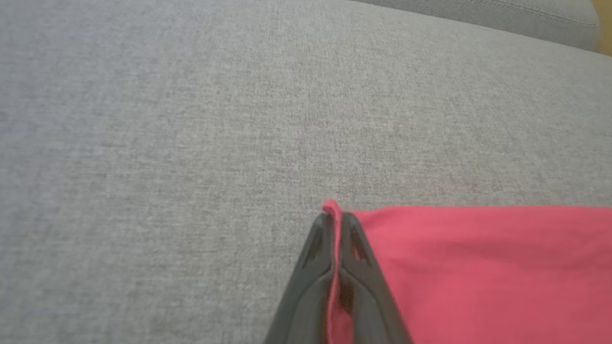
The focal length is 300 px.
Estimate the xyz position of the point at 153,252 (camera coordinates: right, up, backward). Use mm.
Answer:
(-47, -25, -95)

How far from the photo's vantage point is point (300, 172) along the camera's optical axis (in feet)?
0.386

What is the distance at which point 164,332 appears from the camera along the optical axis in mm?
83

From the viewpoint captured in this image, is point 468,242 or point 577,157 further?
point 577,157

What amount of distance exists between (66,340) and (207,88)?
0.105m

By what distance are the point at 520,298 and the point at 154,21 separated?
0.211m

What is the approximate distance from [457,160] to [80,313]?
146 millimetres

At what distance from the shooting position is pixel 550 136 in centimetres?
14.8

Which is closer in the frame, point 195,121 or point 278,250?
point 278,250

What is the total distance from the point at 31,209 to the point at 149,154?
3.9cm

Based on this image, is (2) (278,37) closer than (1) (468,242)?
No

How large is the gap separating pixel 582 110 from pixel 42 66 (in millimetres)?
287

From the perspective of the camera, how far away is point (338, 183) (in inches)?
4.58

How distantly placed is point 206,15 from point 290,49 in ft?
0.174

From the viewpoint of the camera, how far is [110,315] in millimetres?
84

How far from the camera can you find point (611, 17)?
1.422 feet

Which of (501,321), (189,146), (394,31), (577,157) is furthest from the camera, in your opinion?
(394,31)

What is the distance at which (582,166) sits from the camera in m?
0.137

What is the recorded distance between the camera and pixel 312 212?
0.354ft

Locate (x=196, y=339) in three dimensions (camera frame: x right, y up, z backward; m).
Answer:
(-0.030, -0.047, -0.082)

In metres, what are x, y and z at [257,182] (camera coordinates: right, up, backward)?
(-0.018, -0.004, -0.114)

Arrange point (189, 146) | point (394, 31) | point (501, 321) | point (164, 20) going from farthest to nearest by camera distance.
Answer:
point (394, 31), point (164, 20), point (189, 146), point (501, 321)

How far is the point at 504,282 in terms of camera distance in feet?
0.317
